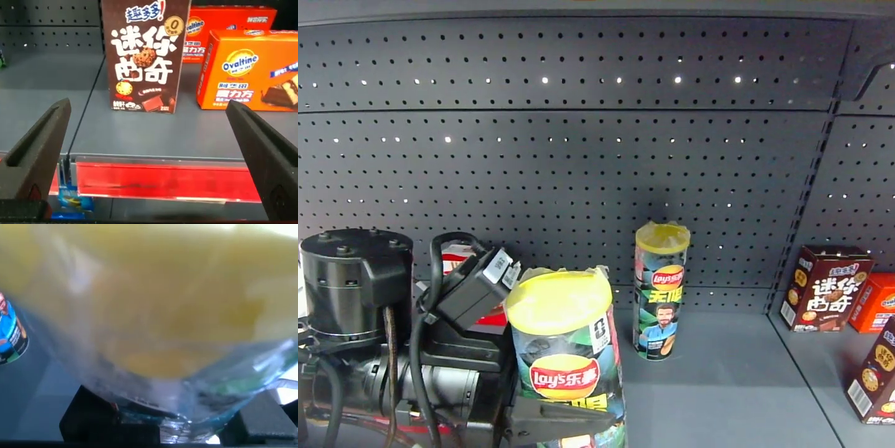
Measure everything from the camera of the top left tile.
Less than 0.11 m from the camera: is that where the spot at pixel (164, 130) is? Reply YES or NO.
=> NO
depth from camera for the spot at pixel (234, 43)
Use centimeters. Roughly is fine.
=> ~24 cm
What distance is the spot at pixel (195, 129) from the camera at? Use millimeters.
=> ~260 mm
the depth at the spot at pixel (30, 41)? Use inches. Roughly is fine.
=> ~16 in
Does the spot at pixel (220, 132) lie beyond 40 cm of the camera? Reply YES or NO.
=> NO
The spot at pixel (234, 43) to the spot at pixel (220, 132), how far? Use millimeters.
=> ~106 mm
